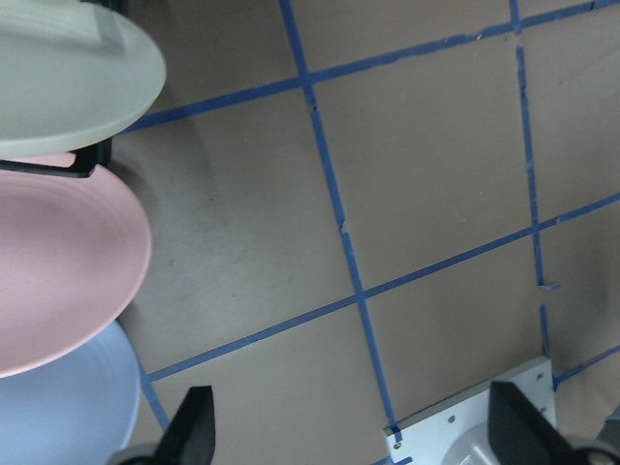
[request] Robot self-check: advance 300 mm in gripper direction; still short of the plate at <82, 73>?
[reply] No
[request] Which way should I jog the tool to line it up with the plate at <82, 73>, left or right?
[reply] Left
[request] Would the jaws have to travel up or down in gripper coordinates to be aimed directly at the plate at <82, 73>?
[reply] Up
